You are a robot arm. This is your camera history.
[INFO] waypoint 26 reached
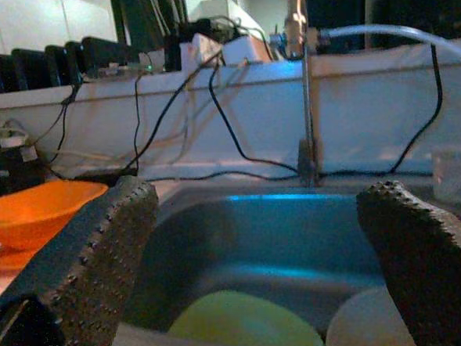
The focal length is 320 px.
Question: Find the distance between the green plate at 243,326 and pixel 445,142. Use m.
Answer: 0.464 metres

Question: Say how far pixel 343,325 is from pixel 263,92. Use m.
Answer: 0.413 metres

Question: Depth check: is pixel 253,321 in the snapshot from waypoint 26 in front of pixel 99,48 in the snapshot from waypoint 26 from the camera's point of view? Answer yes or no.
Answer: yes

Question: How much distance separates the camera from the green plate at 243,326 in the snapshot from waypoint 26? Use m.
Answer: 0.488 metres

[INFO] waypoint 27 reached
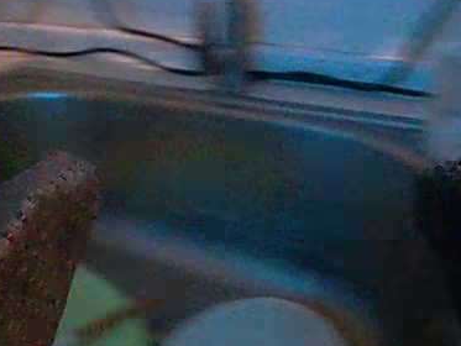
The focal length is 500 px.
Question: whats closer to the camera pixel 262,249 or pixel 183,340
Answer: pixel 183,340

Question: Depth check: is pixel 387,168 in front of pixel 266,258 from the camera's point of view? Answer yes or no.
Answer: yes

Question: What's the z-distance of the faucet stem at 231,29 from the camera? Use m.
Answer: 0.471 metres

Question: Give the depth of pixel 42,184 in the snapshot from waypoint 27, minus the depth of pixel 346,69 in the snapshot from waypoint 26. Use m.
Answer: -0.455 metres

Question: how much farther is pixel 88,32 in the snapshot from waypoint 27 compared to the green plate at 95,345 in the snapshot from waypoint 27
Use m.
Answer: 0.160 metres

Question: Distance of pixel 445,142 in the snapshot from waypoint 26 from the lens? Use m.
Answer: 0.539 metres

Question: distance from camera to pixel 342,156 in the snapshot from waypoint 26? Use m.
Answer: 0.607 metres

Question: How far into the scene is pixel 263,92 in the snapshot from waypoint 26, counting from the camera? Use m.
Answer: 0.600 metres

